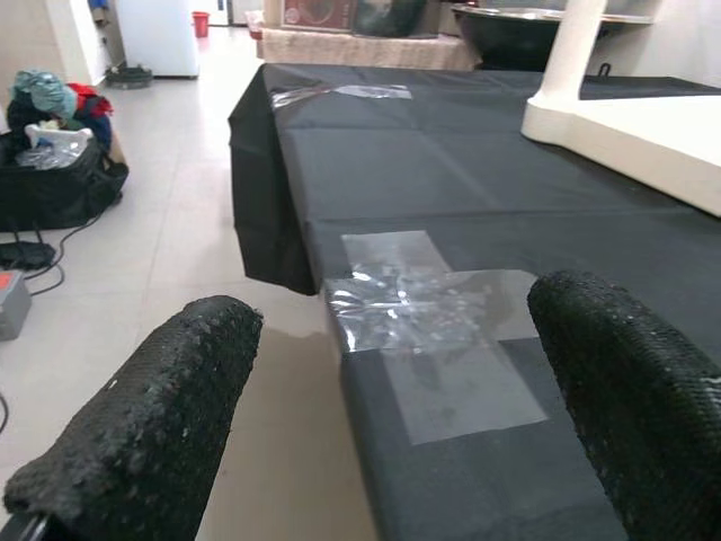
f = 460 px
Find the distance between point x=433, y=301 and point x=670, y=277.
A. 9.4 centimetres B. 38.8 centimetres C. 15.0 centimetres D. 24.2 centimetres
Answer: C. 15.0 centimetres
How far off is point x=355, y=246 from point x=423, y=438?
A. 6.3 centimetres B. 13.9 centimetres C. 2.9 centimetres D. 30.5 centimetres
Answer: B. 13.9 centimetres
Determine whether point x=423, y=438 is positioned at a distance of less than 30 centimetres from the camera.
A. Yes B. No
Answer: A. Yes
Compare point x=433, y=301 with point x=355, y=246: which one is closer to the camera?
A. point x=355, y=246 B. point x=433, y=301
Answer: B. point x=433, y=301
